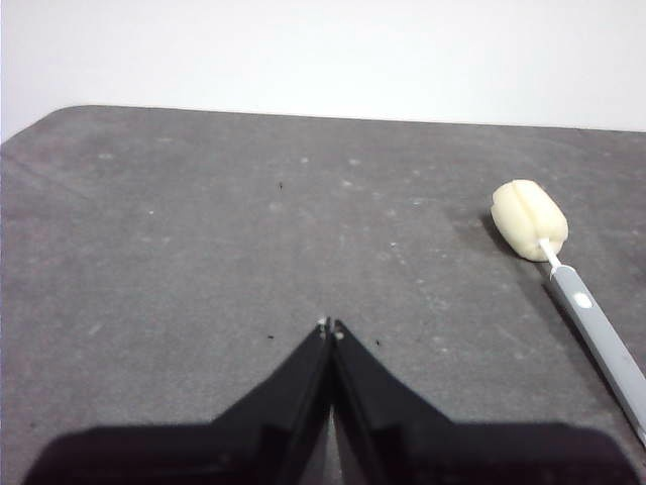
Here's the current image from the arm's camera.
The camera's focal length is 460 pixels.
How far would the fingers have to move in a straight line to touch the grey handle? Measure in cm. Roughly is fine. approximately 24 cm
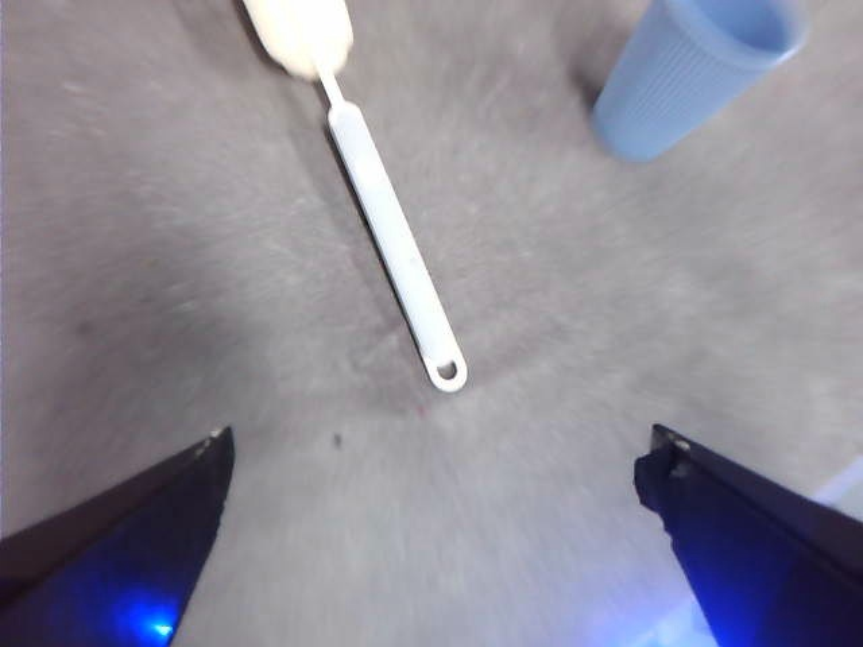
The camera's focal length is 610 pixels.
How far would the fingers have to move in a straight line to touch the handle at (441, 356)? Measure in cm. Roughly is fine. approximately 18 cm
